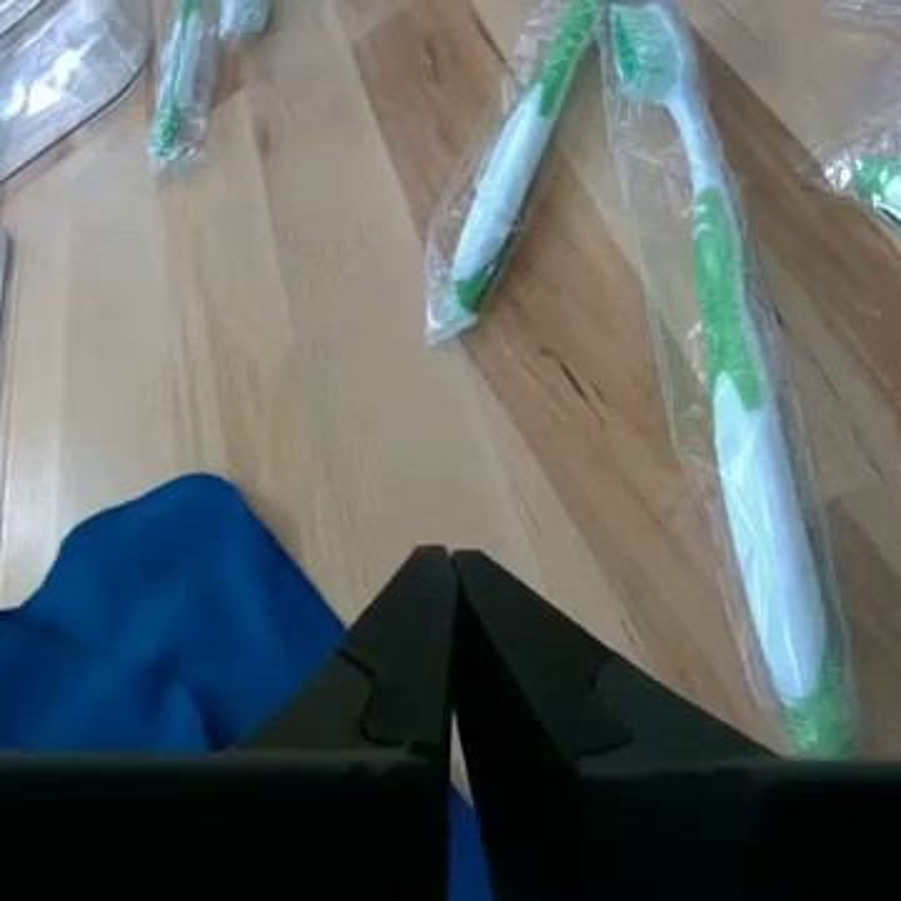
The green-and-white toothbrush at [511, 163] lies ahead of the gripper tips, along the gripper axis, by 13 centimeters.
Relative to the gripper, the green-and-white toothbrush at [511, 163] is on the right.
